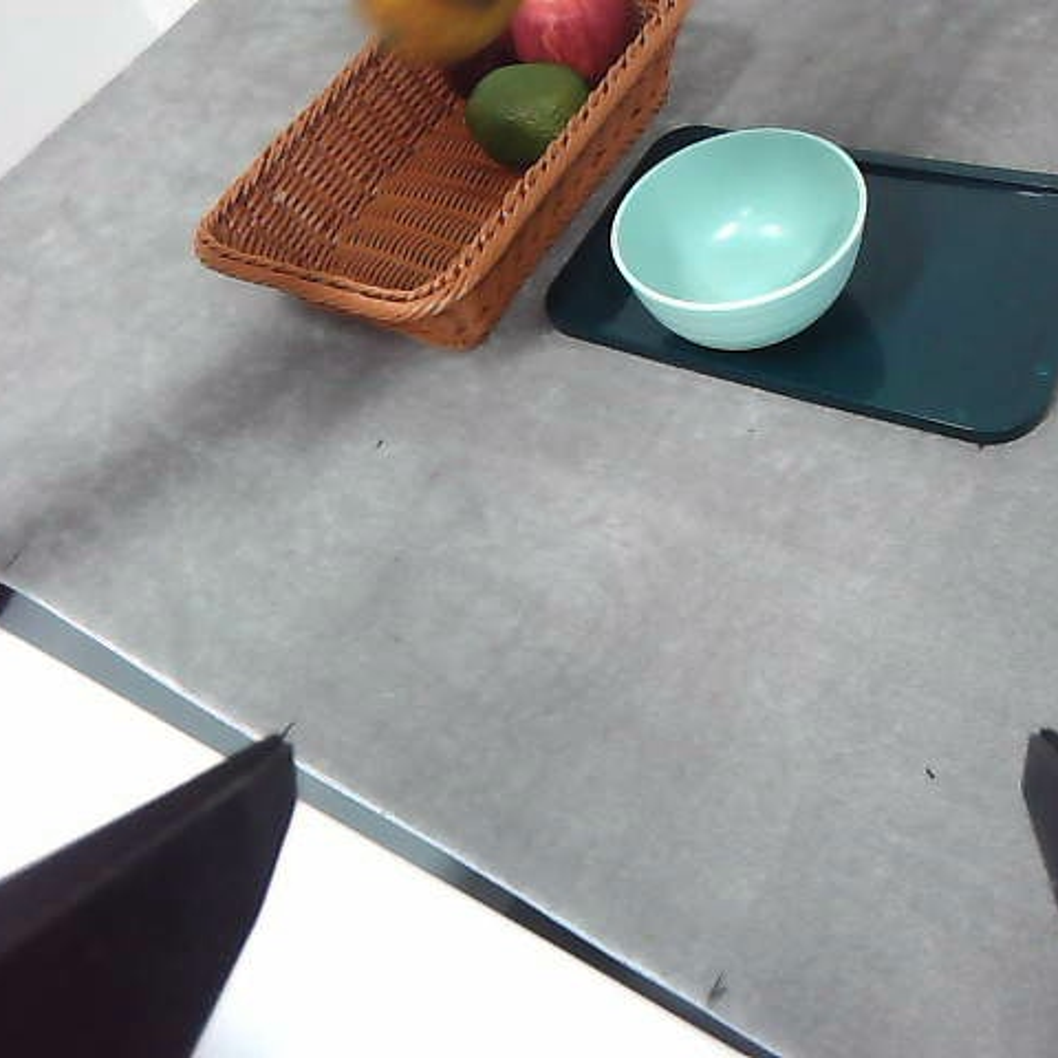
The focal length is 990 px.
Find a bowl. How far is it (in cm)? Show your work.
Pixel: (737, 241)
Edge pixels: (645, 304), (854, 164)
Span in pixels = √((854 − 645)² + (304 − 164)²) = 252 px
Actual span ≈ 12.0 cm
Distance = focal length × actual span ÷ span in pixels = 990 × 12.0 ÷ 252 = 47.1 cm
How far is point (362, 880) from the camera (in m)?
0.397
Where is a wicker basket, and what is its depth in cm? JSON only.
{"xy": [373, 210], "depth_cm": 62.1}
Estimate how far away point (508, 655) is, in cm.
43.4
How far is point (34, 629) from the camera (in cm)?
51.6
